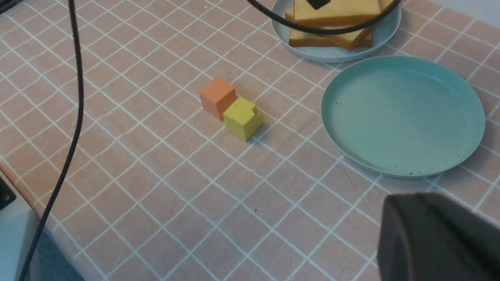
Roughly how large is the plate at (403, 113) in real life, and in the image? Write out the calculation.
Physical size ~ 18.8 cm
Edge pixels: (322, 116), (485, 116)
Size in the image = 485 - 322 = 163 px
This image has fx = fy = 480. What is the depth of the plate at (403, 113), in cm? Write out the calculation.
Distance = focal length * physical size / size in the image = 480 * 18.8 / 163 = 55.4 cm
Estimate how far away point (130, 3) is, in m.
0.842
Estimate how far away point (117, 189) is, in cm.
59.4
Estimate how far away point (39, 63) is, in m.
0.771
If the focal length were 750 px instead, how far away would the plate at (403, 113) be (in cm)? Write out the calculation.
Distance = focal length * physical size / size in the image = 750 * 18.8 / 163 = 86.5 cm
